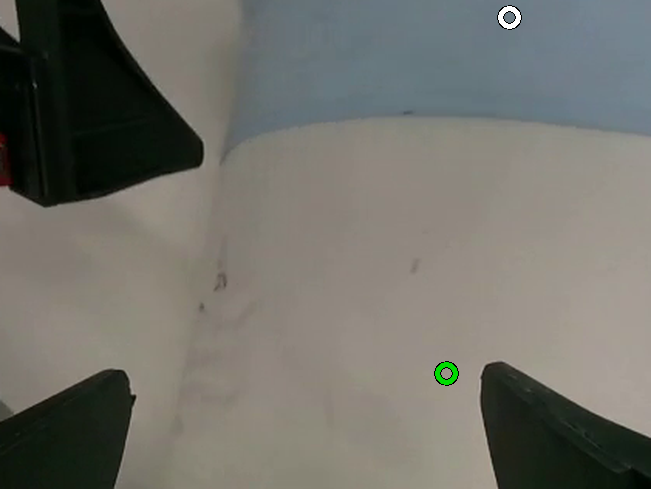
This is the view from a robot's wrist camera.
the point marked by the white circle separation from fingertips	8.4 in.
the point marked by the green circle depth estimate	10.0 in.
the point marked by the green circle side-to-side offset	Right 2.2 in.
